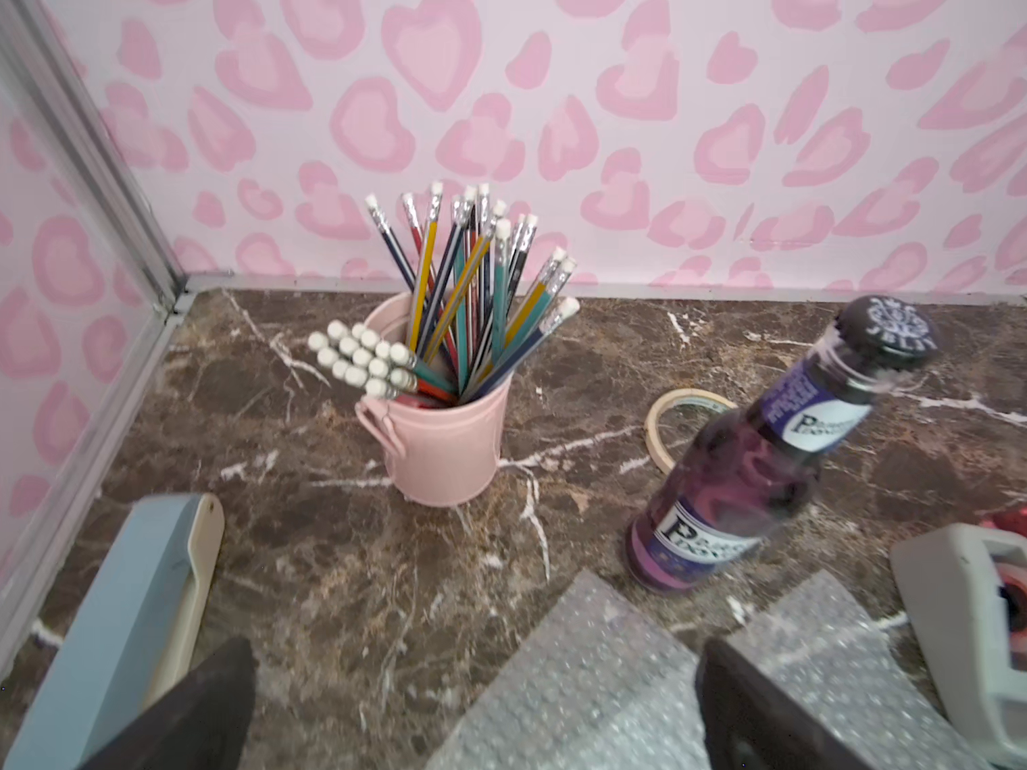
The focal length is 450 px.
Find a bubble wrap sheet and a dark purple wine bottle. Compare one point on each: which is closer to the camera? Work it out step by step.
Bubble wrap sheet: at (580, 730), depth ≈ 25.8 cm
Dark purple wine bottle: at (742, 479), depth ≈ 19.4 cm
Comparison: 19.4 < 25.8
Closer: dark purple wine bottle
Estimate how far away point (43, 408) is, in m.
0.371
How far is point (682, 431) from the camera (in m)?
0.375
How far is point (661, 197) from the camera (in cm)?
43.1
